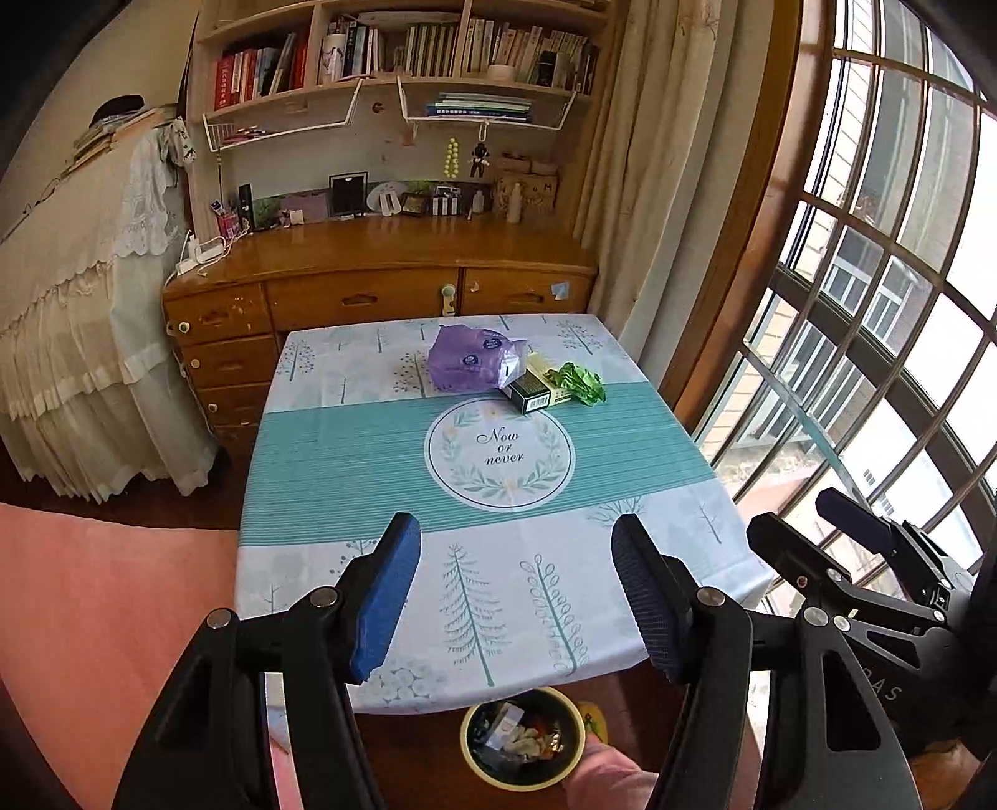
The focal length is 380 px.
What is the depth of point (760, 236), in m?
0.593
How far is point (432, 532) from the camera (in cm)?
43.5
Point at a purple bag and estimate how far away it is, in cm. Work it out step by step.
Location: (468, 358)
Edge pixels: (476, 391), (479, 329)
Apparent span = √((479 - 476)² + (391 - 329)²) = 62 px
Physical span ≈ 9.3 cm
Distance = focal length · physical span / apparent span = 380 · 9.3 / 62 = 57.0 cm
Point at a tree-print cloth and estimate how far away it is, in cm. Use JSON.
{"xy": [517, 603], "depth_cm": 38.6}
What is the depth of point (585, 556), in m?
0.438
